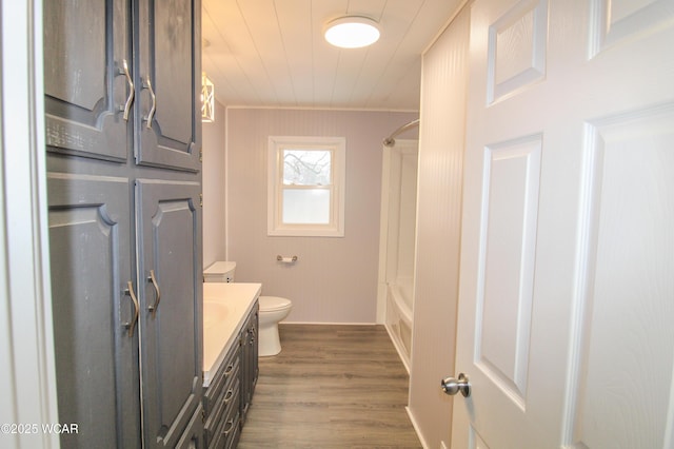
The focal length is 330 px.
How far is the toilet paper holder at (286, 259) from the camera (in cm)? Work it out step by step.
Edges: (276, 259), (297, 260)
Physical size ≈ 24.0 cm
Size in pixels = sqrt((297 - 276)^2 + (260 - 259)^2) = 21 px
Depth = focal length * physical size / size in pixels = 330 * 24.0 / 21 = 377.1 cm
